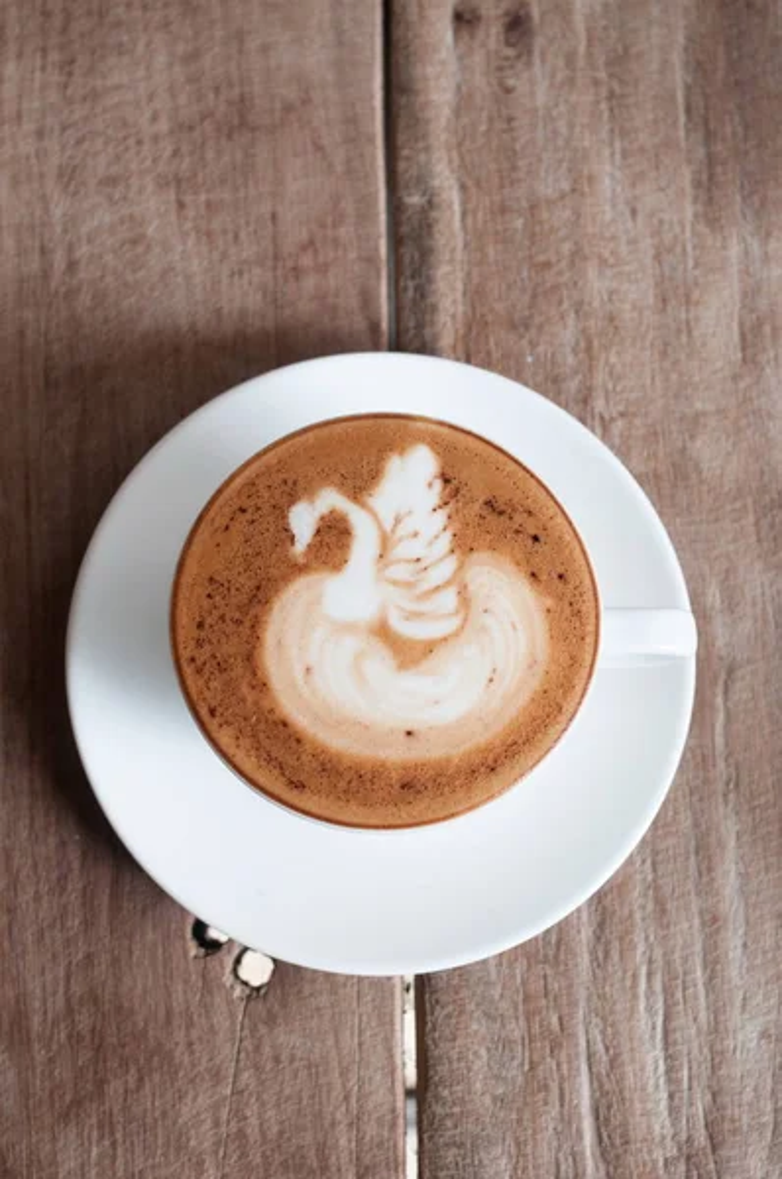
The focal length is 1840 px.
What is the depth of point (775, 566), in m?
0.50
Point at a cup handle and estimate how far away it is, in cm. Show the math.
Position in the image: (645, 637)
Edge pixels: (600, 641), (696, 631)
Apparent span = √((696 − 600)² + (641 − 631)²) = 97 px
Physical span ≈ 2.3 cm
Distance from the camera = focal length × physical span ÷ apparent span = 1840 × 2.3 ÷ 97 = 43.6 cm
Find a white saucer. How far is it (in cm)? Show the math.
Position in the image: (350, 867)
Edge pixels: (97, 543), (621, 855)
Apparent span = √((621 − 97)² + (855 − 543)²) = 610 px
Physical span ≈ 15.1 cm
Distance from the camera = focal length × physical span ÷ apparent span = 1840 × 15.1 ÷ 610 = 45.5 cm
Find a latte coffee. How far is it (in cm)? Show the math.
Position in the image: (384, 619)
Edge pixels: (171, 623), (596, 616)
Apparent span = √((596 − 171)² + (623 − 616)²) = 425 px
Physical span ≈ 9.8 cm
Distance from the camera = focal length × physical span ÷ apparent span = 1840 × 9.8 ÷ 425 = 42.4 cm
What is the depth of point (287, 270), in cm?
50.2
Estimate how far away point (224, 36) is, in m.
0.51
